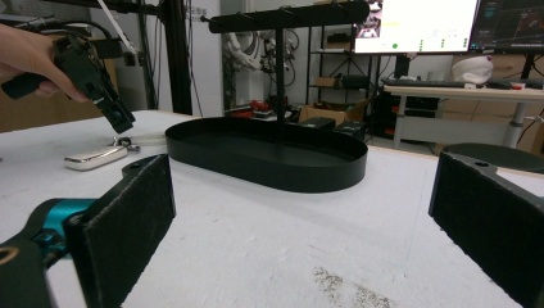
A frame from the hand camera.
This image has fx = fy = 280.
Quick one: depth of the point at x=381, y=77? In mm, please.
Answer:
Approx. 2951 millimetres
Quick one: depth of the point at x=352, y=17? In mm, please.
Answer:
Approx. 341 millimetres
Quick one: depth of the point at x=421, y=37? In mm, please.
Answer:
Approx. 1477 millimetres
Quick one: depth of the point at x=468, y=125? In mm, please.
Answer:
Approx. 1568 millimetres
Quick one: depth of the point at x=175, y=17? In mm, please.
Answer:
Approx. 946 millimetres
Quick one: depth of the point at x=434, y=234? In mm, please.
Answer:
Approx. 222 millimetres
